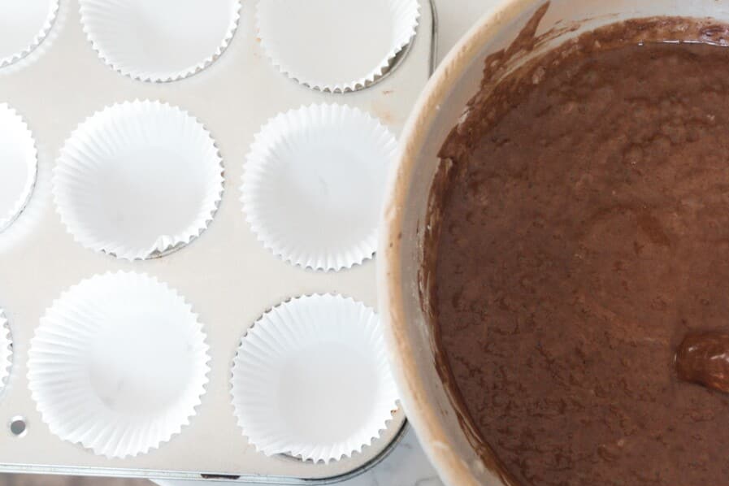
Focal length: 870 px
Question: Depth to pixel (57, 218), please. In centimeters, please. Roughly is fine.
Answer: Pixel (57, 218) sits about 34 cm away.

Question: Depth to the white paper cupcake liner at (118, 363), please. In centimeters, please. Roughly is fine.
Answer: The white paper cupcake liner at (118, 363) sits about 34 cm away.

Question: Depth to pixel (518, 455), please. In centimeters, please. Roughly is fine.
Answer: Pixel (518, 455) sits about 25 cm away.

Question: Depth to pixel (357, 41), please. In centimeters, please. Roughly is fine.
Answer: Pixel (357, 41) sits about 36 cm away.

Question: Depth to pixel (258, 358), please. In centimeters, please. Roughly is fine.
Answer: Pixel (258, 358) sits about 33 cm away.

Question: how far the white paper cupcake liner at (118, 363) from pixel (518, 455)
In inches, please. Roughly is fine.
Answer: I get 7 in.

